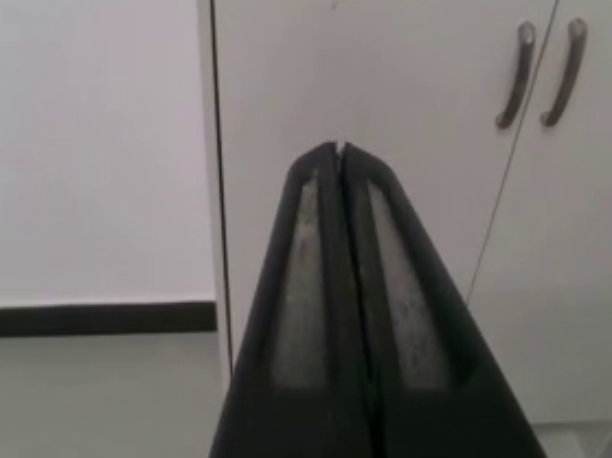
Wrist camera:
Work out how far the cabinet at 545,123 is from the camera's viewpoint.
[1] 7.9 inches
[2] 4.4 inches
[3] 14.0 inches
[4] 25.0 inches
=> 4
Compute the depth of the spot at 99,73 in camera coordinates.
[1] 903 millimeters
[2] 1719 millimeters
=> 1
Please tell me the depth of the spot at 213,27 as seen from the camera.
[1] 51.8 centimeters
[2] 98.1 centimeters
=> 1
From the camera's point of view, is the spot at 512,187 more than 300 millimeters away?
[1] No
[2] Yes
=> 2
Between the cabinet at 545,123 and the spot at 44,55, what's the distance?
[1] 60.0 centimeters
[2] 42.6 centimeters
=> 1
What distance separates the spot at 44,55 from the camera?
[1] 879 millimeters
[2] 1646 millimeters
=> 1
